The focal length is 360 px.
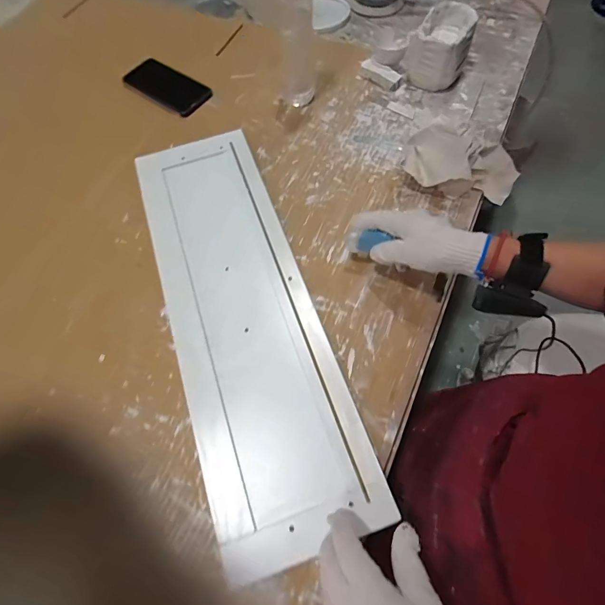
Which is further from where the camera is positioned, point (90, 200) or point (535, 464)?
point (90, 200)

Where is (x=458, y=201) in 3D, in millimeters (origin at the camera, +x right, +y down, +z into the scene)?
(233, -151, 538)

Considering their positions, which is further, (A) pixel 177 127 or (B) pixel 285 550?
(A) pixel 177 127

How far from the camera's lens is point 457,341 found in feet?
4.213

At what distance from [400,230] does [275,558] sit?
365 mm

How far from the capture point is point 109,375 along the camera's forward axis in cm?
44.7

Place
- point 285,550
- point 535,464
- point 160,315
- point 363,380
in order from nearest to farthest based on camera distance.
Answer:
point 535,464 → point 285,550 → point 363,380 → point 160,315

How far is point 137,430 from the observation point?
1.366 ft

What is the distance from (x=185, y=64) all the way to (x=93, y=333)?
21.28 inches

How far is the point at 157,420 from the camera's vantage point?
1.382ft

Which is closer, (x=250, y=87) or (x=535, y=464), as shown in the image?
(x=535, y=464)

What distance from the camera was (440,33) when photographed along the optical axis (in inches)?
24.08

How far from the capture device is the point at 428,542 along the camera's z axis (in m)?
0.351

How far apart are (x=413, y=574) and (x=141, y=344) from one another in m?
0.380

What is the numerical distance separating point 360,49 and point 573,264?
604 mm

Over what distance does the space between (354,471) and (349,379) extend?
0.327ft

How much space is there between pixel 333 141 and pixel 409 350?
1.212 feet

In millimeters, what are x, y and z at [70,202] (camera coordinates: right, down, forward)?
(-378, -164, 591)

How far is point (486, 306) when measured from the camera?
411 millimetres

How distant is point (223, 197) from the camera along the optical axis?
544 mm

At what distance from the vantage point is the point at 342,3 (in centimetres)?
76.5

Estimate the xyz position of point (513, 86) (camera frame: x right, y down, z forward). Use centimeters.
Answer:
(37.6, -38.5, 64.0)

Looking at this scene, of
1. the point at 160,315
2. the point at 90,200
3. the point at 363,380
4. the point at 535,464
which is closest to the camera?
the point at 535,464
